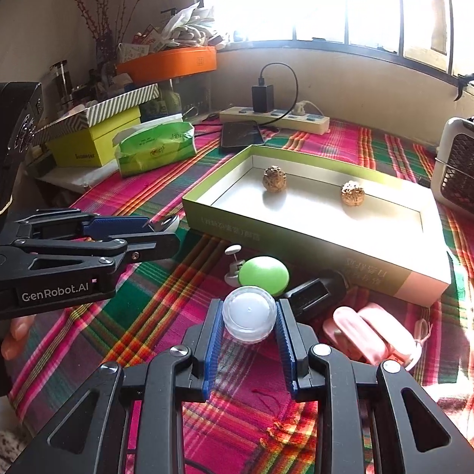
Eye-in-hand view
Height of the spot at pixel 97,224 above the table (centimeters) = 6
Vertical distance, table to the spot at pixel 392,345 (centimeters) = 2
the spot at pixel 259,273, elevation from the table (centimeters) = 3
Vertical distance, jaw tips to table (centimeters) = 3
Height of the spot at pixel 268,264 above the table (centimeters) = 3
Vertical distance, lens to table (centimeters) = 15
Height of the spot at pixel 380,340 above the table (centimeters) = 2
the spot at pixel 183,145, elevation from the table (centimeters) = 3
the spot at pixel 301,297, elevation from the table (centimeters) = 2
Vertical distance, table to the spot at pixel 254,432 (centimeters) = 0
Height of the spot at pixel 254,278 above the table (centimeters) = 3
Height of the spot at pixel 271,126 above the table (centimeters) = 0
